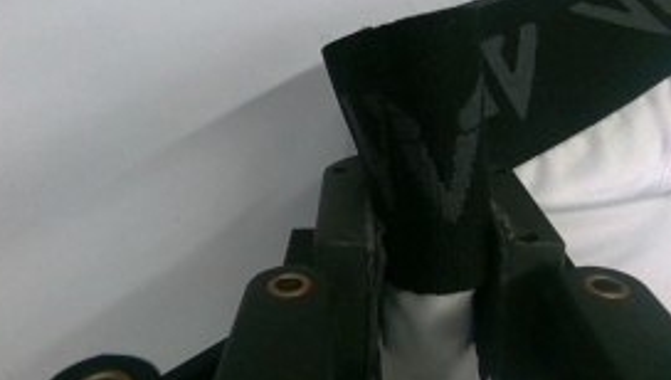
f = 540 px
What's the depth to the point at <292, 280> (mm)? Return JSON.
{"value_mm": 71}
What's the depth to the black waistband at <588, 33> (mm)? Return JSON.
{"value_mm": 113}
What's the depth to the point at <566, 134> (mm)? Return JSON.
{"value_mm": 99}
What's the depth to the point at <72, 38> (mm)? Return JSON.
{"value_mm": 130}
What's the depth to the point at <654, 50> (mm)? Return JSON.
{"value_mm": 120}
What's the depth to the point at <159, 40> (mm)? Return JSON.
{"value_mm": 132}
